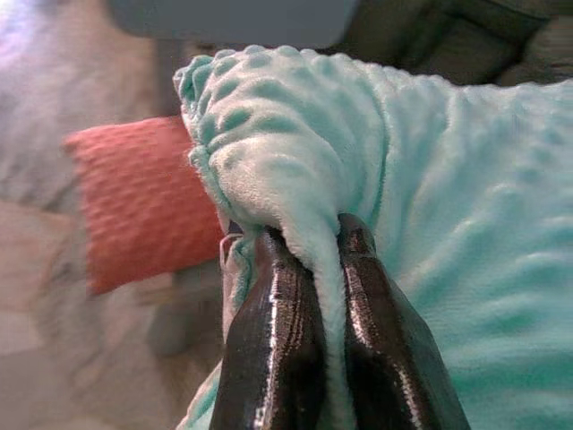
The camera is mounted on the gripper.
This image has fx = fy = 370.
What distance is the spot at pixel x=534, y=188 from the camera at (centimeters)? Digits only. 13.4
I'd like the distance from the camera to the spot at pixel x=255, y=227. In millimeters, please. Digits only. 92
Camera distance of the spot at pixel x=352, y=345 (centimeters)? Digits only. 6.0
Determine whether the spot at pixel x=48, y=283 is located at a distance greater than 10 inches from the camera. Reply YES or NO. YES
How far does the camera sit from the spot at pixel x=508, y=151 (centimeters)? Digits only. 14.9
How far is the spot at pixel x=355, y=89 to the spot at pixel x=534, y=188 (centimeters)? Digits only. 7.6
